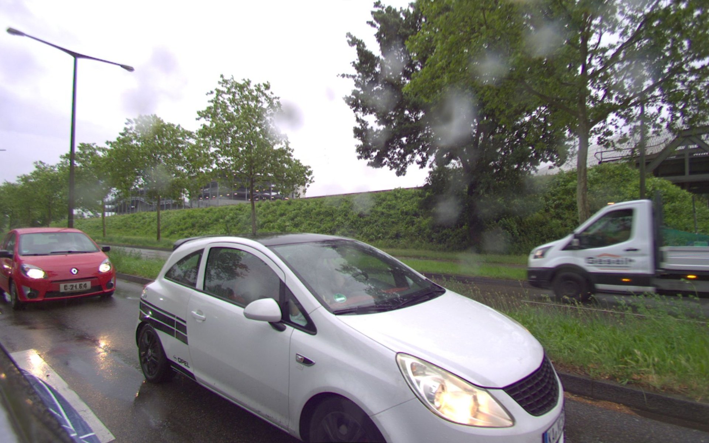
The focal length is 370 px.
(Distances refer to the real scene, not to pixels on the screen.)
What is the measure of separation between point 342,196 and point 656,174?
2791cm

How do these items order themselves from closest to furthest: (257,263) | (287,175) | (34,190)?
1. (257,263)
2. (287,175)
3. (34,190)

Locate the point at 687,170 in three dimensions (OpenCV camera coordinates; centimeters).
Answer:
(2253, -326, 2449)

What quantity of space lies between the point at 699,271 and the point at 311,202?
134ft

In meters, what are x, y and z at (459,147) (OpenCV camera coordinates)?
(6.13, -3.92, 20.40)

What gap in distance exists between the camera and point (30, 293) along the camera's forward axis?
6571mm

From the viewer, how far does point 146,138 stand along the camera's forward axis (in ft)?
106

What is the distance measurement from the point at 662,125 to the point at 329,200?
1333 inches

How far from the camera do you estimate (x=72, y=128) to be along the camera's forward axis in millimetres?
18323

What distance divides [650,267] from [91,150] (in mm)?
52099

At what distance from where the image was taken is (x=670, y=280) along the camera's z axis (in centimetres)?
681

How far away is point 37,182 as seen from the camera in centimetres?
5961

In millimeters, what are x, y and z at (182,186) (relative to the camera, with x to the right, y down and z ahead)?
(-13770, -2750, 30467)

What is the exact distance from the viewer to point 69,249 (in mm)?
7274

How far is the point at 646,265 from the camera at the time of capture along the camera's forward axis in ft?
23.2

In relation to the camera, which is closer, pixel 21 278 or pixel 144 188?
pixel 21 278

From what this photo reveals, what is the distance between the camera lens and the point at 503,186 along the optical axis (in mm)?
23038

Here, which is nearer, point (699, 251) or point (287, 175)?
point (699, 251)

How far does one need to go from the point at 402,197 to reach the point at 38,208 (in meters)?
75.3

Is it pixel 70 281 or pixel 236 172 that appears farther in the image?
pixel 236 172

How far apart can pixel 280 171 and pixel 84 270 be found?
50.5 feet

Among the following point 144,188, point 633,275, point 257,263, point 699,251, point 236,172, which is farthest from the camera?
point 144,188

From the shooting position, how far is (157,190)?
1310 inches
